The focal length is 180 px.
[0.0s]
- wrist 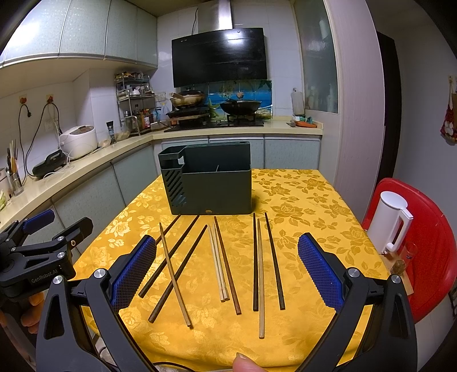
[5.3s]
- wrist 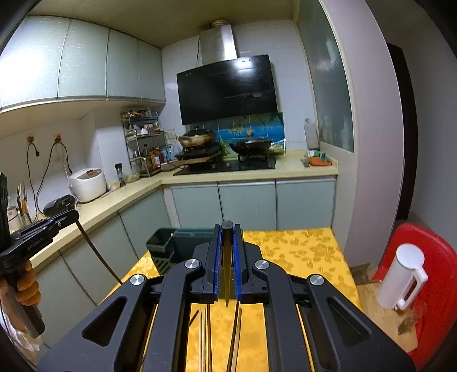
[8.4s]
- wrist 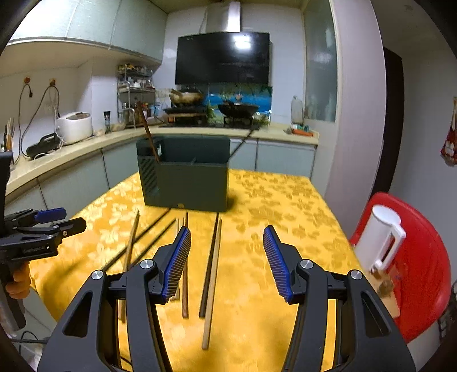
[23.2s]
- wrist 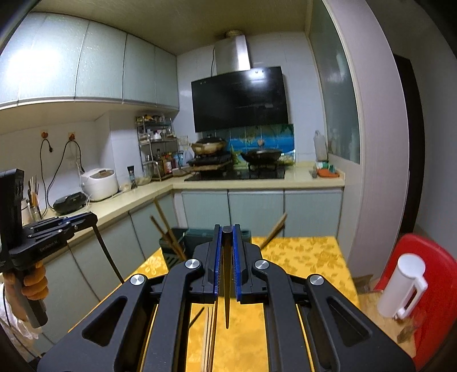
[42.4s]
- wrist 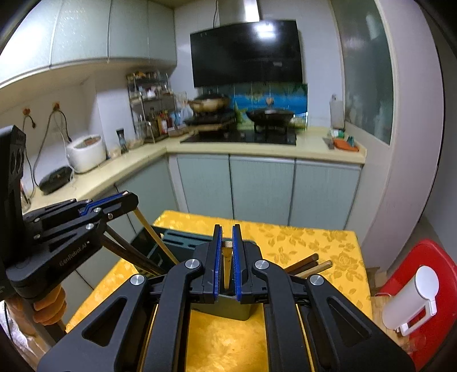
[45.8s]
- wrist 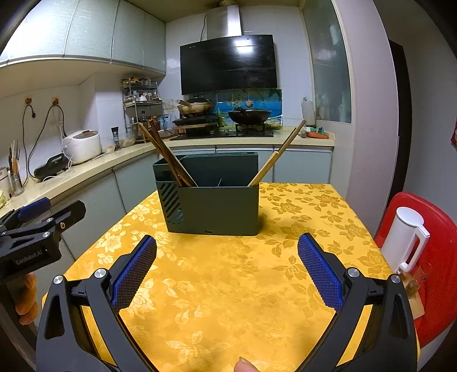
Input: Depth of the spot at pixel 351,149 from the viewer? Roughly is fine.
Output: The spot at pixel 351,149 is at a depth of 0.69 m.
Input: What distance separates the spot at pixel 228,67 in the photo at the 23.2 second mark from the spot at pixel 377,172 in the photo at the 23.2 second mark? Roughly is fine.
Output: The vector from the spot at pixel 228,67 in the photo at the 23.2 second mark to the spot at pixel 377,172 in the photo at the 23.2 second mark has a length of 1.43 m.
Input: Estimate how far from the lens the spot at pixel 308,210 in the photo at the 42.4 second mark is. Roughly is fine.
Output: In camera coordinates, the spot at pixel 308,210 in the photo at the 42.4 second mark has a depth of 0.96 m.
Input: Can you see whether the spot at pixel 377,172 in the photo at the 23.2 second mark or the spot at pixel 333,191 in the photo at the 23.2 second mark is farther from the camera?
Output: Of the pair the spot at pixel 377,172 in the photo at the 23.2 second mark and the spot at pixel 333,191 in the photo at the 23.2 second mark, the one farther out is the spot at pixel 333,191 in the photo at the 23.2 second mark.
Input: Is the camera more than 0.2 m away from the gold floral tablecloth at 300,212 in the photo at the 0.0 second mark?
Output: Yep
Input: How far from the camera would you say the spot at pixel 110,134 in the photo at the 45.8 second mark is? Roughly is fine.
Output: The spot at pixel 110,134 in the photo at the 45.8 second mark lies at roughly 1.12 m from the camera.
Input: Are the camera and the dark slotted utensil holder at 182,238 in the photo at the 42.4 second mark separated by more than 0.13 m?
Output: Yep
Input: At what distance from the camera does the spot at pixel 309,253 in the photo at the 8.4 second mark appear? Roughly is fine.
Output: From where the picture was taken, the spot at pixel 309,253 in the photo at the 8.4 second mark is about 0.28 m away.
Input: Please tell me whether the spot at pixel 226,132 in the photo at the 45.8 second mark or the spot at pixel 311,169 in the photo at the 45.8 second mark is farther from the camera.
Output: As for the spot at pixel 226,132 in the photo at the 45.8 second mark and the spot at pixel 311,169 in the photo at the 45.8 second mark, the farther away is the spot at pixel 226,132 in the photo at the 45.8 second mark.
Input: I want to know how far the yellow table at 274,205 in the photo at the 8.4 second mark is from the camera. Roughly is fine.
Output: The image puts the yellow table at 274,205 in the photo at the 8.4 second mark at a depth of 0.44 m.
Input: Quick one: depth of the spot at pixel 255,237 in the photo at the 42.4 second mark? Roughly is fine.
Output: The spot at pixel 255,237 in the photo at the 42.4 second mark sits 0.48 m from the camera.
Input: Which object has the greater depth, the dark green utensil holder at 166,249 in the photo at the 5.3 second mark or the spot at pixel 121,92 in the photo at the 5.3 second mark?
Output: Seen from the camera, of the dark green utensil holder at 166,249 in the photo at the 5.3 second mark and the spot at pixel 121,92 in the photo at the 5.3 second mark the further one is the spot at pixel 121,92 in the photo at the 5.3 second mark.
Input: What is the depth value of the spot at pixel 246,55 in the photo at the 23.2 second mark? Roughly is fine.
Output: From the lens, the spot at pixel 246,55 in the photo at the 23.2 second mark is about 1.26 m away.
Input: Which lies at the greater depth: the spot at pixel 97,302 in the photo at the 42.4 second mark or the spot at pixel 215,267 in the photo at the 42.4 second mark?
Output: Seen from the camera, of the spot at pixel 97,302 in the photo at the 42.4 second mark and the spot at pixel 215,267 in the photo at the 42.4 second mark the further one is the spot at pixel 97,302 in the photo at the 42.4 second mark.
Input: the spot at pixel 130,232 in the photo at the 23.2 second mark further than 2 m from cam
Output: Nope
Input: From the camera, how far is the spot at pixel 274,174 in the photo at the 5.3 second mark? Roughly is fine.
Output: The distance between the lens and the spot at pixel 274,174 in the photo at the 5.3 second mark is 1.01 m.
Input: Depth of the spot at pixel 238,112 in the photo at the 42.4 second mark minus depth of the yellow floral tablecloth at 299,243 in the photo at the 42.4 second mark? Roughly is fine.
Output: Along the optical axis, the spot at pixel 238,112 in the photo at the 42.4 second mark is offset behind the yellow floral tablecloth at 299,243 in the photo at the 42.4 second mark by 0.94 m.
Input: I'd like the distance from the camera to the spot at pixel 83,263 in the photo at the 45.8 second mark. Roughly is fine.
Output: The estimated depth of the spot at pixel 83,263 in the photo at the 45.8 second mark from the camera is 0.27 m.
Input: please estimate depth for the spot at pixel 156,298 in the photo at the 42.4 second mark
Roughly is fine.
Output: Measured from the camera, the spot at pixel 156,298 in the photo at the 42.4 second mark is 0.06 m away.
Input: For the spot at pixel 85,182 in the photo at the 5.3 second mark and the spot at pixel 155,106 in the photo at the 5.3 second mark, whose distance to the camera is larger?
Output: Seen from the camera, of the spot at pixel 85,182 in the photo at the 5.3 second mark and the spot at pixel 155,106 in the photo at the 5.3 second mark the further one is the spot at pixel 155,106 in the photo at the 5.3 second mark.
